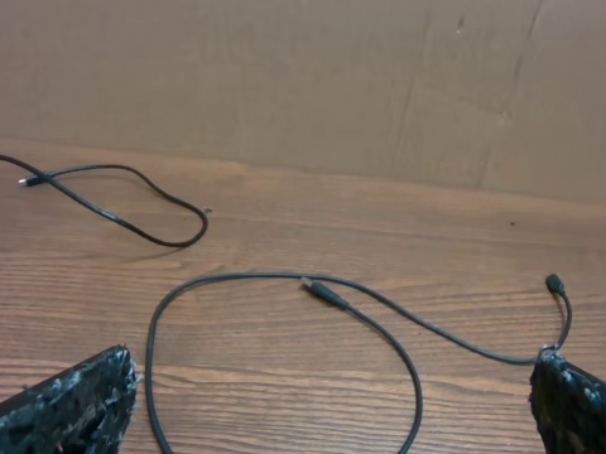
closest to cam between point x=489, y=271 and point x=148, y=52? point x=489, y=271
So how far is point x=591, y=385 from point x=148, y=52 (cm)? approximately 60.0 centimetres
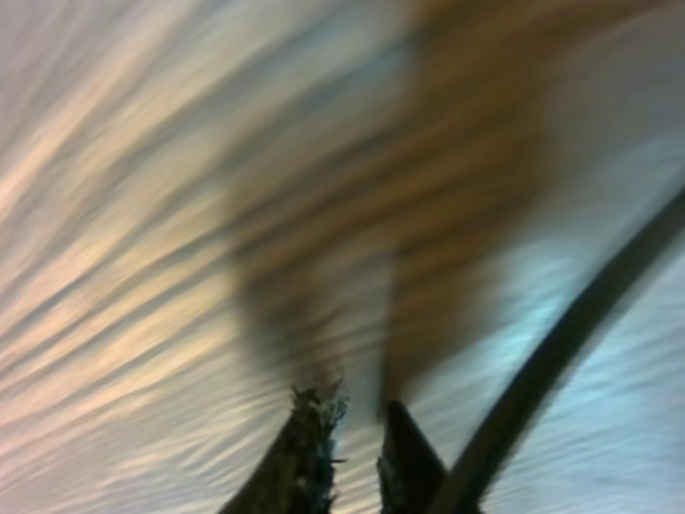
closest to cam between point x=468, y=80 and point x=4, y=377? point x=468, y=80
So how far is point x=515, y=220 from point x=4, y=377 (cm)? approximately 13.8 centimetres
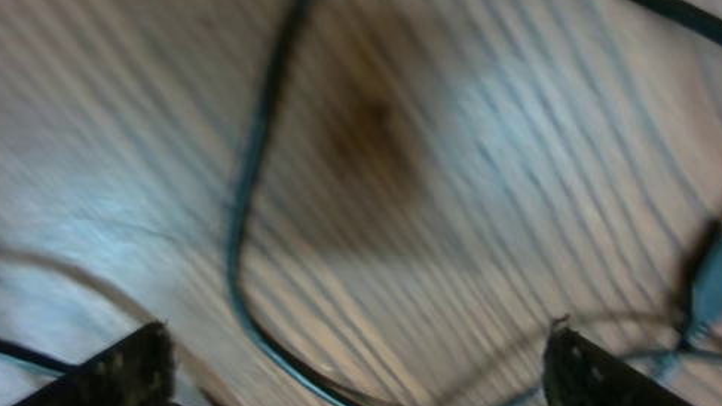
So how far is point x=664, y=327 from point x=415, y=323 (cm)? approximately 8.7 centimetres
